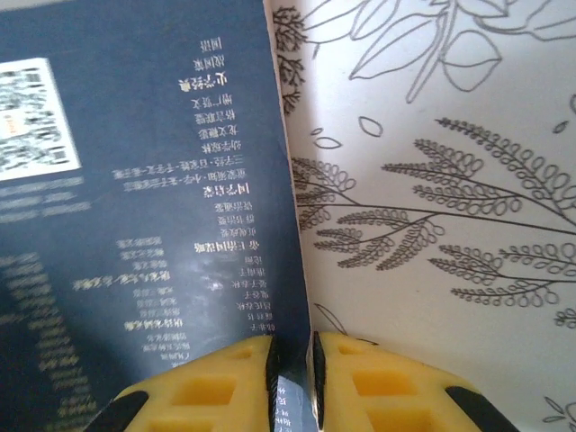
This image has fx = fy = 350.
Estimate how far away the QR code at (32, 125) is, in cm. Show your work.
Real span ≈ 2.6 cm
Opposite edges: (22, 60), (40, 174)
Span in the image = √((40 - 22)² + (174 - 60)²) = 115 px
Depth = focal length · real span / span in the image = 350 · 2.6 / 115 = 7.9 cm
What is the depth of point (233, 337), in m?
0.097
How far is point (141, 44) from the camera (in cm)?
7.5
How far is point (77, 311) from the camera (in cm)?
10.1
